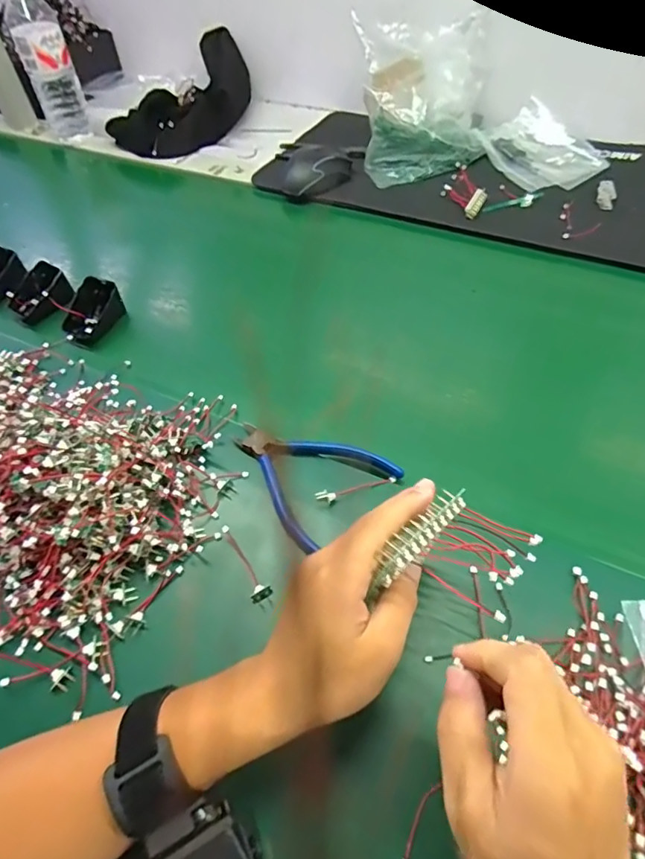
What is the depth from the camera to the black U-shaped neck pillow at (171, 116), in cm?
85.2
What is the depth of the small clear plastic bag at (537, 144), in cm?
72.8
